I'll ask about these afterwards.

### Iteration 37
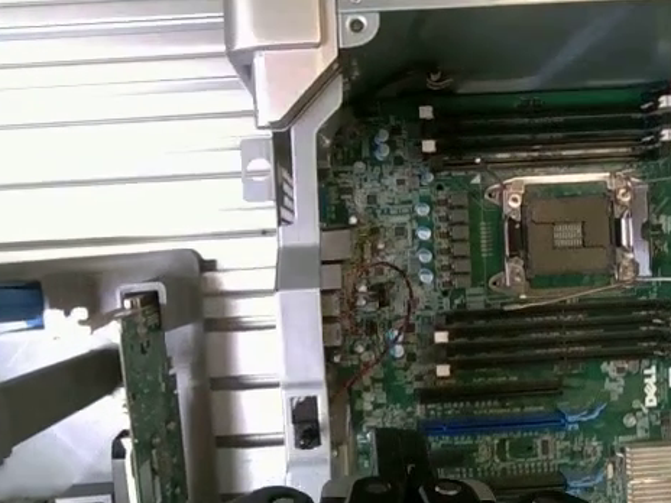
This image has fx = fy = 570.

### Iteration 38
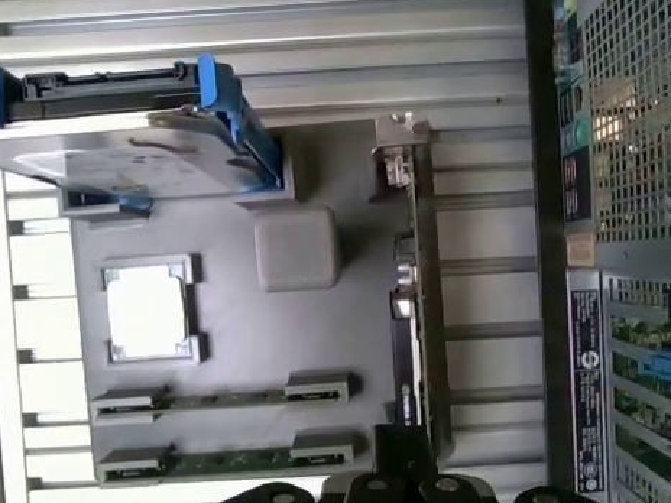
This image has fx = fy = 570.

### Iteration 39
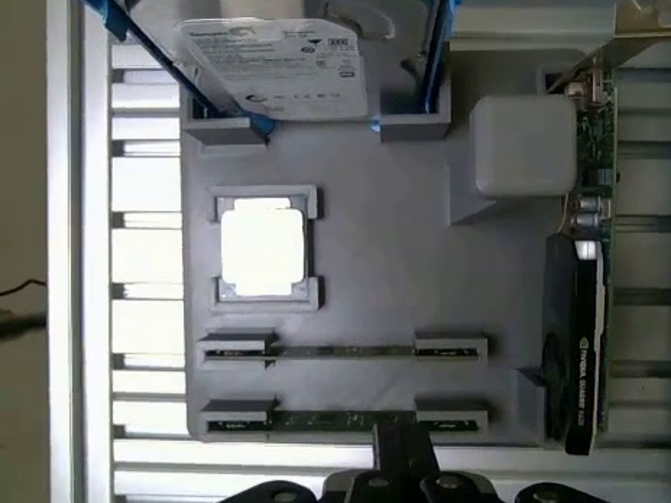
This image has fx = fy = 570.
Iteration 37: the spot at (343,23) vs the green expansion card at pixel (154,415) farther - the green expansion card at pixel (154,415)
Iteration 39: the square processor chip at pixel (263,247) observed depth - 29.2 cm
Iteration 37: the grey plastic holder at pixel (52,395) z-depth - 29.6 cm
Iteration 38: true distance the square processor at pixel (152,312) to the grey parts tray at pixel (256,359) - 6.5 cm
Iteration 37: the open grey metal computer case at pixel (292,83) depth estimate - 21.5 cm
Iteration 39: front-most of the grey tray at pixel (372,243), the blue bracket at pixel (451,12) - the blue bracket
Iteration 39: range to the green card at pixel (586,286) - 22.1 cm
